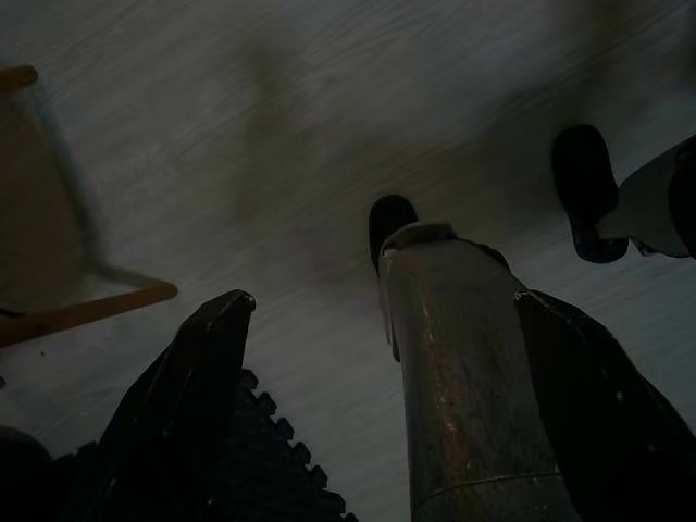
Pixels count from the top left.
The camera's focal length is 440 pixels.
Ranking pixel (52, 166) and pixel (499, 383) by distance from the camera, which comes out farther? Format: JSON

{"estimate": "pixel (52, 166)"}

the camera and pixel (545, 134) less than 40 cm apart? Format: JSON

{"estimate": false}

So how far is pixel (52, 166) from pixel (500, 480)? In centimetres, please. A rough figure will do. Format: JSON

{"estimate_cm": 73}

distance camera pixel (7, 338)
In centimetres, please. A rough figure will do. Format: JSON

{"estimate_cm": 43}

